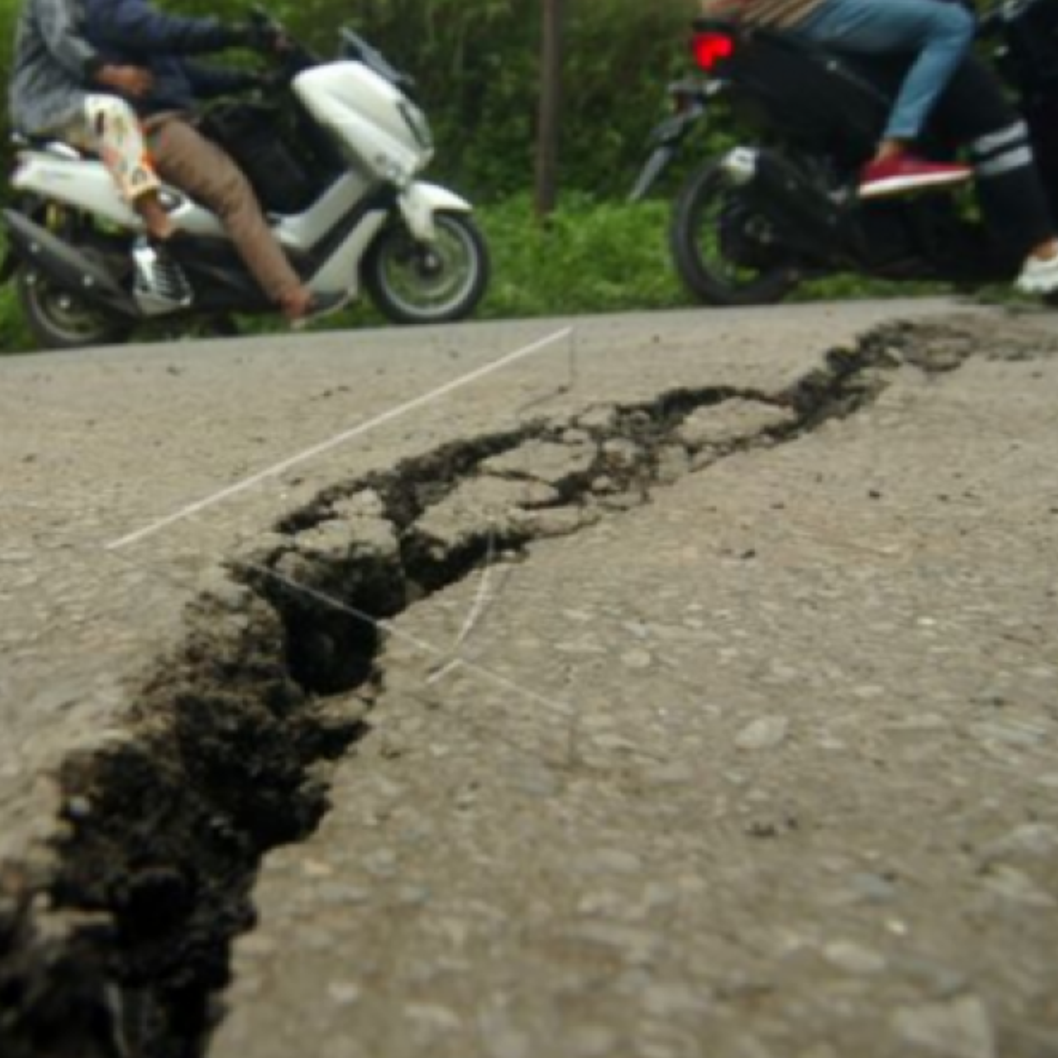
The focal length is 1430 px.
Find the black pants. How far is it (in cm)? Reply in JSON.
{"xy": [998, 158], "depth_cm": 481.9}
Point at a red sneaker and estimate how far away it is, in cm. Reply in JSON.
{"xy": [907, 176], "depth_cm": 492.9}
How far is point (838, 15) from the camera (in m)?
4.918
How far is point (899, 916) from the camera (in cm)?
168.3
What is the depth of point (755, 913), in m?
1.689
